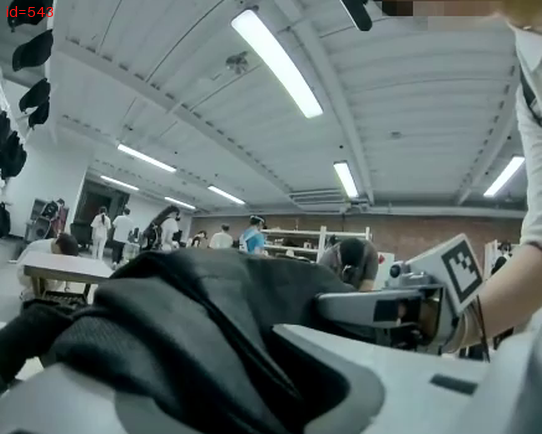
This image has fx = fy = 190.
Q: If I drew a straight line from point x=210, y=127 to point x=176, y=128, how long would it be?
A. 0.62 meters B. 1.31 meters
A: A
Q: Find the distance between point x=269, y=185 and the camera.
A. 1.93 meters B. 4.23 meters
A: B
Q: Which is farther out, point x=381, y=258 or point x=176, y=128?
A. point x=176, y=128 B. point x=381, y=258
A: B
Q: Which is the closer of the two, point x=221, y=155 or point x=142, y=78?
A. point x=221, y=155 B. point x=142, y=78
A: B
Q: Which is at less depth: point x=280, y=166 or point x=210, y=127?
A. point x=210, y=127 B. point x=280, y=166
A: A
